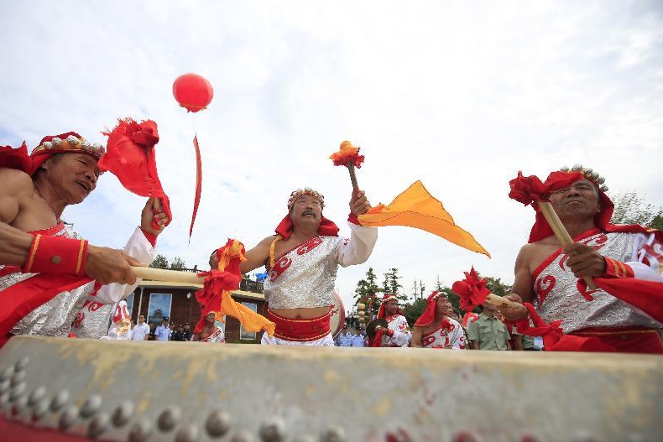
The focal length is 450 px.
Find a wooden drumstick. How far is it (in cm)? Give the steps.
Location: (561, 232)
Edges: (541, 201), (595, 289)
Size in pixels = sqrt((595 - 541)**2 + (289 - 201)**2) = 103 px
Actual size ~ 27.7 cm
Depth = focal length * actual size / size in pixels = 450 * 27.7 / 103 = 121.0 cm
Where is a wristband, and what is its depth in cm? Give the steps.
Location: (56, 255)
Edges: (28, 256), (86, 253)
Size in pixels = sqrt((86 - 28)**2 + (256 - 253)**2) = 58 px
Actual size ~ 12.1 cm
Depth = focal length * actual size / size in pixels = 450 * 12.1 / 58 = 93.9 cm
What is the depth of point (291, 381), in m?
0.499
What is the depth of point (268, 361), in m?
0.517
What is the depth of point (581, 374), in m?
0.479
